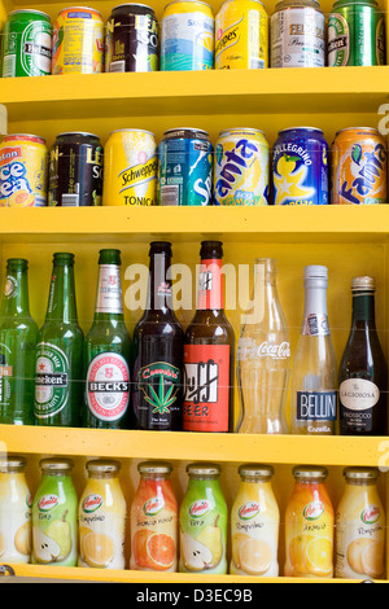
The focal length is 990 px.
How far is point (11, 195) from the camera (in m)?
1.29
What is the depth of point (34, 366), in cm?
132.1
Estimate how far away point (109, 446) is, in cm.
123.1
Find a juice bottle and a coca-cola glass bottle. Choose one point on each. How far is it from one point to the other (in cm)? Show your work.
Juice bottle: pixel (309, 525), depth ≈ 123.2 cm
Coca-cola glass bottle: pixel (263, 358), depth ≈ 127.1 cm
Offset in the image plane ≈ 21.2 cm
Depth offset = 127.1 - 123.2 = 3.9 cm
Straight-line distance = sqrt(offset in the image plane^2 + depth offset^2) = sqrt(21.2^2 + 3.9^2) = 21.6 cm
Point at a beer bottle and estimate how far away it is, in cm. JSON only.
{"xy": [209, 351], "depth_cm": 124.7}
